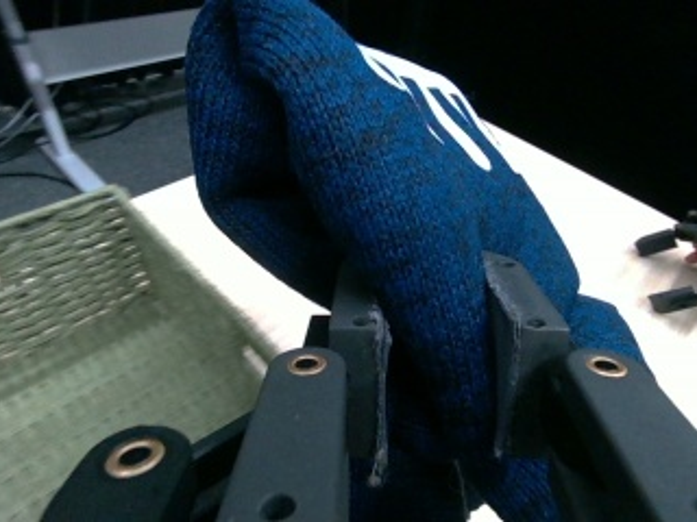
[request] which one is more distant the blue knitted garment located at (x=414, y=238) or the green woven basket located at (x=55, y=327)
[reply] the green woven basket
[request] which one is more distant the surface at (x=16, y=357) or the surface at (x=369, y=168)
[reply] the surface at (x=16, y=357)
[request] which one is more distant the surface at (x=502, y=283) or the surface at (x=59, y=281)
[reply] the surface at (x=59, y=281)
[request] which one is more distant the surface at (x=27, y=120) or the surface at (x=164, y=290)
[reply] the surface at (x=27, y=120)
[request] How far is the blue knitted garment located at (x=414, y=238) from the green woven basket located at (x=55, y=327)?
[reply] 15.0 in
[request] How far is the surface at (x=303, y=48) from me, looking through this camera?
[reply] 3.4 in
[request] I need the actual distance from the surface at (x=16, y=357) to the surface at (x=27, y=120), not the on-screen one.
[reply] 66.4 in
